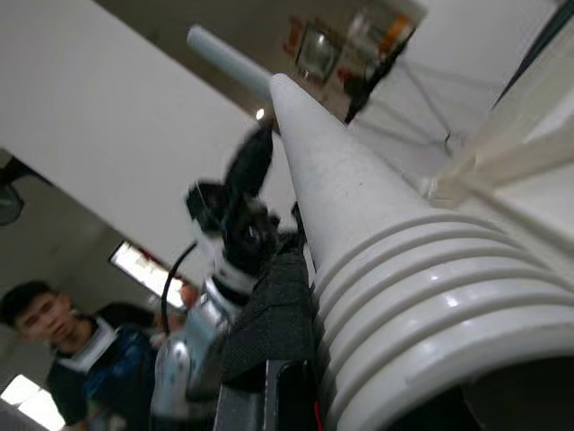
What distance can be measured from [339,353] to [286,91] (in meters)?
0.20

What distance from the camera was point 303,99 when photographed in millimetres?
216

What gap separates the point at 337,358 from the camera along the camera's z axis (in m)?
0.07

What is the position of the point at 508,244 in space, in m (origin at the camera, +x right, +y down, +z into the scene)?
(0.048, 0.007, 0.075)

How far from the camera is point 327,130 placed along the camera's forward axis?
0.16m

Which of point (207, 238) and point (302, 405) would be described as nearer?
point (302, 405)

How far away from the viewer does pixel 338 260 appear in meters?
0.08

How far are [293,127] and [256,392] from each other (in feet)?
0.46

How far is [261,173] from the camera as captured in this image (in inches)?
9.57

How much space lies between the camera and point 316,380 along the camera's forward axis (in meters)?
0.07

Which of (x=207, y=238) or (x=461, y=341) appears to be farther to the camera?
(x=207, y=238)

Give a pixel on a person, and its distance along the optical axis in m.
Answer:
(54, 333), 1.294 m

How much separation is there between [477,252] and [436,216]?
1.2 centimetres

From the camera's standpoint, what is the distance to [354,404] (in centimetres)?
6.0

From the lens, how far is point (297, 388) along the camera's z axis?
0.06 meters

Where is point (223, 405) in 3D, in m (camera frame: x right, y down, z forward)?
(-0.011, 0.037, 0.068)

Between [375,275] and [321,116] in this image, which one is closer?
[375,275]
